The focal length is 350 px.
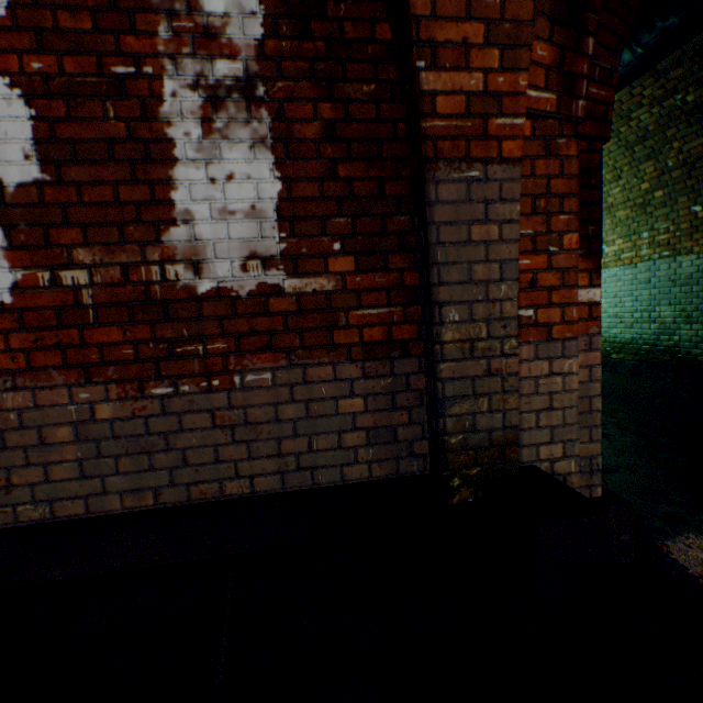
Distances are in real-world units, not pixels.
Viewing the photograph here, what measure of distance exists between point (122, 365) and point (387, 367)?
1.30m

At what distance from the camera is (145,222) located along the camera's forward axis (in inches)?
64.9

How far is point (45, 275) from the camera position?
1.61 meters

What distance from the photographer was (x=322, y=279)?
5.85ft

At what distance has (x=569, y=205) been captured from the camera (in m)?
1.82

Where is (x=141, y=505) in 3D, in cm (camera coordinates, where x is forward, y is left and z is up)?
(176, 105, -77)

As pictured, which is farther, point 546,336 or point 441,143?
point 546,336

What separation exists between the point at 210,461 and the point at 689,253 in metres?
6.80

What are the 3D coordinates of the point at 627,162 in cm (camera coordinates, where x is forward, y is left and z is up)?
(548, -431, 296)

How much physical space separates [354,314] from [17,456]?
1.75 m

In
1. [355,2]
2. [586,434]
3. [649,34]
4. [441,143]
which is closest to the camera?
[441,143]

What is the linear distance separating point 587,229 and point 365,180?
1.32 m

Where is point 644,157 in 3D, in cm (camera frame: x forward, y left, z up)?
(525, -437, 290)

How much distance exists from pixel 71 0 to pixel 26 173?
770 mm

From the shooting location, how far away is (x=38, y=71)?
1.54m

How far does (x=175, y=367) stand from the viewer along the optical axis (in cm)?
172

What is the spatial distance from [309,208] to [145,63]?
3.11ft

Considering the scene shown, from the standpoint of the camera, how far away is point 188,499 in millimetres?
1789

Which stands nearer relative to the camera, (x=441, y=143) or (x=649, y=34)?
(x=441, y=143)

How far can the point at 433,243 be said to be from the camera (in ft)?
5.39

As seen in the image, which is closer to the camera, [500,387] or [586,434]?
[500,387]

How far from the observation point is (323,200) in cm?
175

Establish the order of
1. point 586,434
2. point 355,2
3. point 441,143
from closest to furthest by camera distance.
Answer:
point 441,143 → point 355,2 → point 586,434
